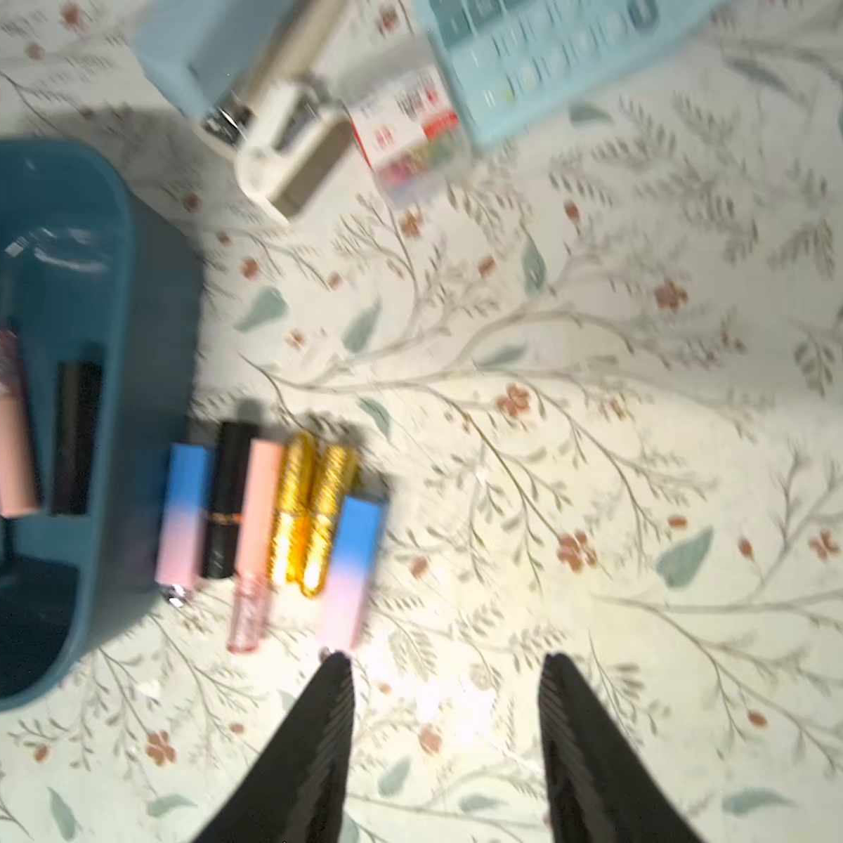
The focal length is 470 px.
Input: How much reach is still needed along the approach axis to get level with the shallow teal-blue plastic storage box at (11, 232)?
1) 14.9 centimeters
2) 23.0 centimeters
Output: 2
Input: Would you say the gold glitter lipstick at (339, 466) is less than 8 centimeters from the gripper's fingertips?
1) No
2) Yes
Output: 1
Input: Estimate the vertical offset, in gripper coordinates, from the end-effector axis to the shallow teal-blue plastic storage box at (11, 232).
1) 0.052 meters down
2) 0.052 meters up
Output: 2
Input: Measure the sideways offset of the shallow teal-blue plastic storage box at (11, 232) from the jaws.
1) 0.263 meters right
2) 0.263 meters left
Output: 2
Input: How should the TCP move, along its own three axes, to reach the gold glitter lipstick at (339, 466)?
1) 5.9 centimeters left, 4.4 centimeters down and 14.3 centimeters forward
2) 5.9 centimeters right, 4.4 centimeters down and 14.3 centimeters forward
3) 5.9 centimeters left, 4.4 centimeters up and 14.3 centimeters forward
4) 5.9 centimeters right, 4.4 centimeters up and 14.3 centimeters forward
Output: 1
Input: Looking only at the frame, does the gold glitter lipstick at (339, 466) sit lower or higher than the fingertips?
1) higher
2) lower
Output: 1
